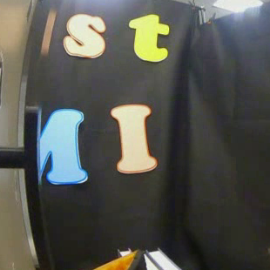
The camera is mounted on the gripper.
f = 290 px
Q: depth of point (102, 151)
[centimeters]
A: 121.4cm
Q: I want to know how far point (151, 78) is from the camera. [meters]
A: 1.341m
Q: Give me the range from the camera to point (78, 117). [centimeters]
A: 120.0cm
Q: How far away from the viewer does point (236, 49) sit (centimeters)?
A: 116.8cm
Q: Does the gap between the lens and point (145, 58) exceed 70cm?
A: yes
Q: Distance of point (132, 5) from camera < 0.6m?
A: no
